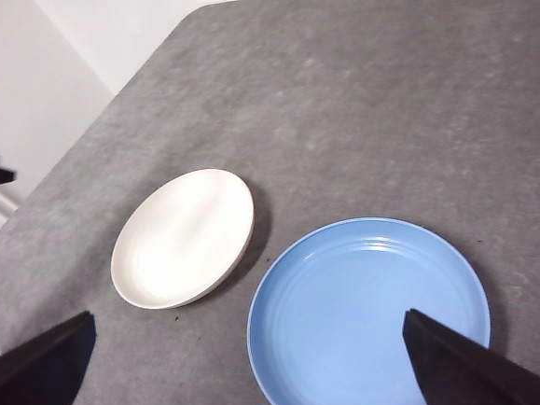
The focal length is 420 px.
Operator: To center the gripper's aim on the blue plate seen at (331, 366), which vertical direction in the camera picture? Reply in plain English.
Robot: In the camera picture, the jaws need to travel toward the blue plate seen at (331, 366) by going down.
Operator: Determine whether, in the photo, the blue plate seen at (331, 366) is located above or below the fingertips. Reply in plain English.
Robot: The blue plate seen at (331, 366) appears below the fingertips in the photo.
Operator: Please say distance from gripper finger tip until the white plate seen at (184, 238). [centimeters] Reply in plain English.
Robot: Right now, the white plate seen at (184, 238) is 41.6 cm from the gripper tips.
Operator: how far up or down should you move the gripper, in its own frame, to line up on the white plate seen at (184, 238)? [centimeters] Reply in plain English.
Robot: The up/down move of the end effector in its own frame that lines it up with the white plate seen at (184, 238) is 13.9 cm down.
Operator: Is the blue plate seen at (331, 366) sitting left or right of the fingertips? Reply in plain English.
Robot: To reach the blue plate seen at (331, 366), the hand has to go right.
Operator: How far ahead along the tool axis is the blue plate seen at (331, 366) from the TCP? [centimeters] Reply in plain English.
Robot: The approach-axis offset between the TCP and the blue plate seen at (331, 366) is 18.6 cm.
